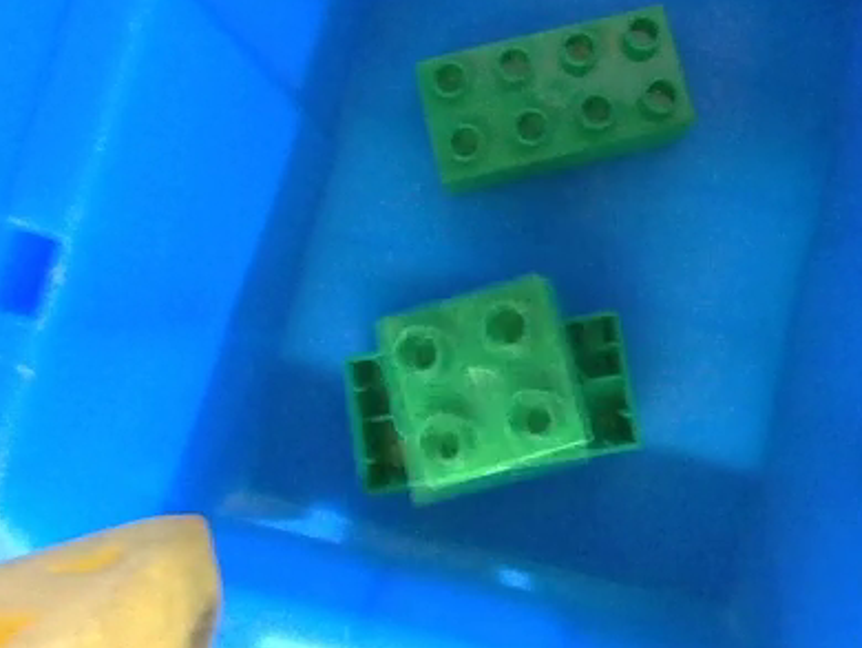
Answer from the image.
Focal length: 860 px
The small green brick at (593, 89) right or left of gripper? right
Would the gripper fingertips undershoot the small green brick at (593, 89) given a forward move of 0.07 m? Return a boolean. true
To narrow the gap to the small green brick at (593, 89), which vertical direction should the gripper move in the picture? up
